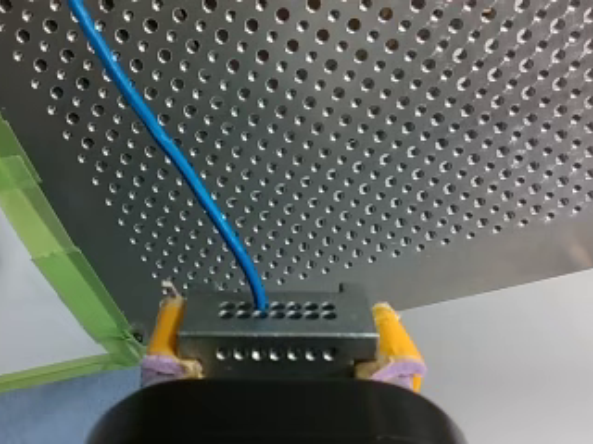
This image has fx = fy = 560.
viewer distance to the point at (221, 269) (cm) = 47
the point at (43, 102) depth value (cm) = 38
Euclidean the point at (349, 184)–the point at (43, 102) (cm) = 23
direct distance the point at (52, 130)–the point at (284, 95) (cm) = 17
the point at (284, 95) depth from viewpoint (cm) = 38
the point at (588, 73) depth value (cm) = 38
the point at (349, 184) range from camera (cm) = 43
